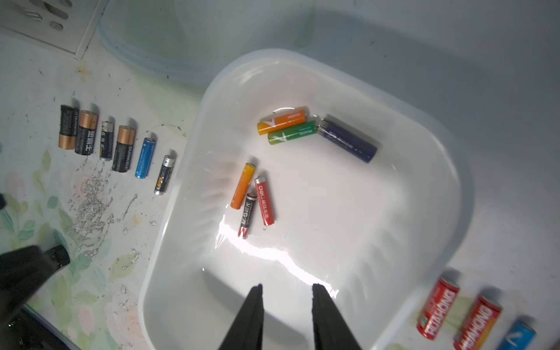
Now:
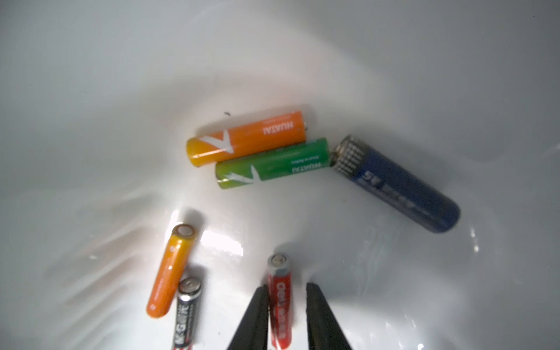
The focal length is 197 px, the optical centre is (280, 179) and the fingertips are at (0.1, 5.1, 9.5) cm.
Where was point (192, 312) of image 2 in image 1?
[251, 207]
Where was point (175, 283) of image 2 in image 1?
[245, 191]
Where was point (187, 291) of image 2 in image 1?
[250, 195]
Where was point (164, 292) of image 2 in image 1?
[239, 194]
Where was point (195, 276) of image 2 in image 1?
[253, 193]
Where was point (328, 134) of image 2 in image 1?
[315, 118]
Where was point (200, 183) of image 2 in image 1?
[261, 143]
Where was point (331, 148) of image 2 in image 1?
[317, 124]
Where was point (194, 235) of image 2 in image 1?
[254, 167]
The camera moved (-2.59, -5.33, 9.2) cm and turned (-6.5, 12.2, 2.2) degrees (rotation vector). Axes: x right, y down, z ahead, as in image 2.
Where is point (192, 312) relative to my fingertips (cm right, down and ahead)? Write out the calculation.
In image 1: (251, 207)
Lens distortion: small
Without the rotation = (251, 207) rotated by (6.5, -12.2, -2.2) degrees = (207, 187)
Disparity in y = 187 − 312 = -125 px
Pixels from centre = 187 − 179 = 8 px
Depth = (focal length × move down − pixels from centre × move ahead) / disparity = (197 × (-5.33) − 8 × 9.2) / (-125) = (-1050.01 − 73.6) / (-125) = -1123.61 / (-125) = 9.0 cm
Right of the camera ≈ -4.0 cm
Down from the camera ≈ 5.7 cm
Offset = (right, down, depth) − fingertips = (-4.0, 5.7, 9.0) − (0.1, 5.1, 9.5) = (-4.1, 0.6, -0.5) cm
Would the fingertips close on that exact spot? maybe
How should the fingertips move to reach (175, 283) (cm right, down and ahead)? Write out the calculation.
In image 1: (245, 191)
Lens distortion: small
Without the rotation = (245, 191) rotated by (6.5, -12.2, -2.2) degrees = (199, 171)
Disparity in y = 171 − 283 = -112 px
Pixels from centre = 171 − 179 = -8 px
Depth = (focal length × move down − pixels from centre × move ahead) / disparity = (197 × (-5.33) − (-8) × 9.2) / (-112) = (-1050.01 − (-73.6)) / (-112) = -976.41 / (-112) = 8.7 cm
Right of the camera ≈ -4.7 cm
Down from the camera ≈ 4.3 cm
Offset = (right, down, depth) − fingertips = (-4.7, 4.3, 8.7) − (0.1, 5.1, 9.5) = (-4.8, -0.8, -0.8) cm
Would the fingertips close on that exact spot? maybe
